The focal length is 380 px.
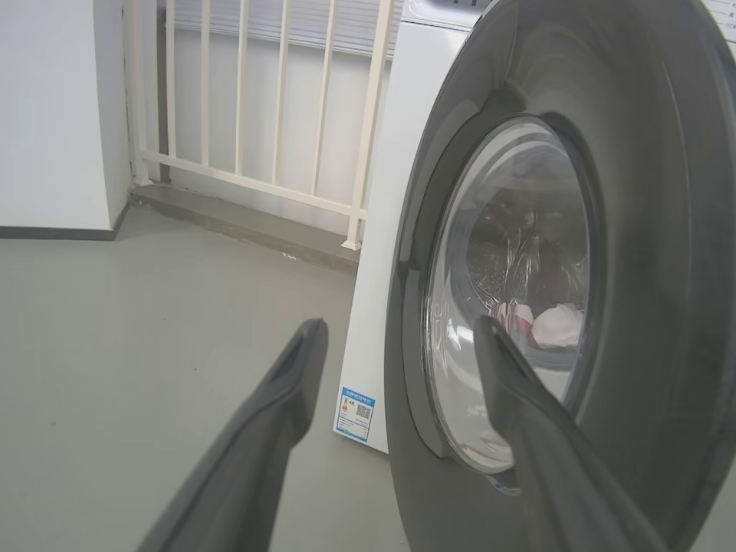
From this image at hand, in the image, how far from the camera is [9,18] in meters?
1.11

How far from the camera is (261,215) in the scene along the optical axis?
1519mm

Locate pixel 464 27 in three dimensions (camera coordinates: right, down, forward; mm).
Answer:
(114, -296, 422)

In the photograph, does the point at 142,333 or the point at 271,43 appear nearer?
the point at 142,333

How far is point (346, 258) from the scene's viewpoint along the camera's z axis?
1.37 m

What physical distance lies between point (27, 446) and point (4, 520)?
139 millimetres

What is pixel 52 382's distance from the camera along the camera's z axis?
0.78 meters

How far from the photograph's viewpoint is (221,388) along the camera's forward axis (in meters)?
0.82

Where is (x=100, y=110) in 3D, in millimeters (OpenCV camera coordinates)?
(-902, -558, 1280)

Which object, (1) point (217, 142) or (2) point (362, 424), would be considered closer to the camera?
(2) point (362, 424)

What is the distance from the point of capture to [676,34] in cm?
11.6

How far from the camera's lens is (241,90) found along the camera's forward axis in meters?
1.30

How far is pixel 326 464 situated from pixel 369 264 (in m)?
0.38

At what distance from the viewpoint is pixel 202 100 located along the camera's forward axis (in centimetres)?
138.4

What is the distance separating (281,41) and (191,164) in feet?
2.00

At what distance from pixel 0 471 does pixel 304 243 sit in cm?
98.3

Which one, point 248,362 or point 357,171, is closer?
point 248,362
